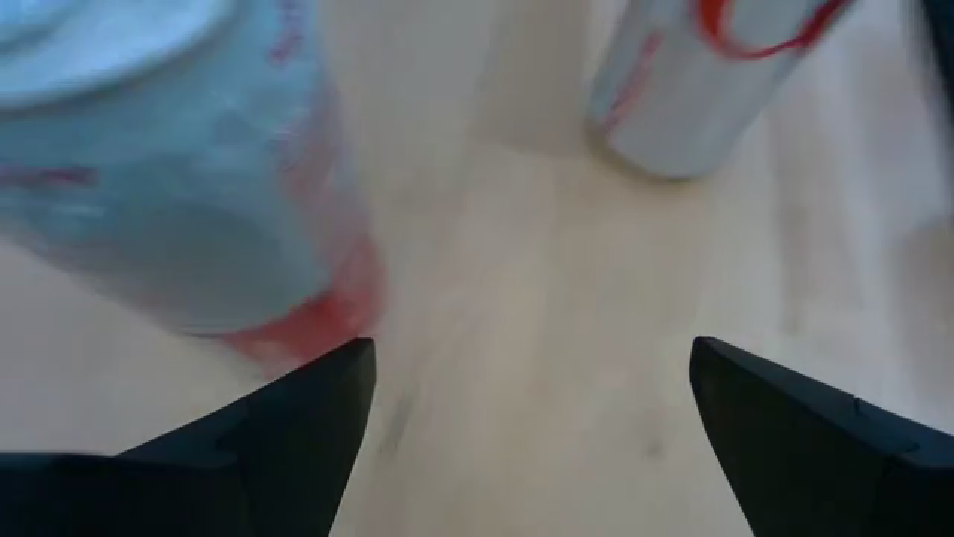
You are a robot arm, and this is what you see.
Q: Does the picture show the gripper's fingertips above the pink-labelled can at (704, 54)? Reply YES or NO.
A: NO.
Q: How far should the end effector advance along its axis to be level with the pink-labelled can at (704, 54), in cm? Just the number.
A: 6.9
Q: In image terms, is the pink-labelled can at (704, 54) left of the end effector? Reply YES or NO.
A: NO.
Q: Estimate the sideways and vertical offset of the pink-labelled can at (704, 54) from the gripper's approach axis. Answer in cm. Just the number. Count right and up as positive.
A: (6.0, 6.9)
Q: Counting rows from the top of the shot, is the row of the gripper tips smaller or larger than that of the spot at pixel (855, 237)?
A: Larger.
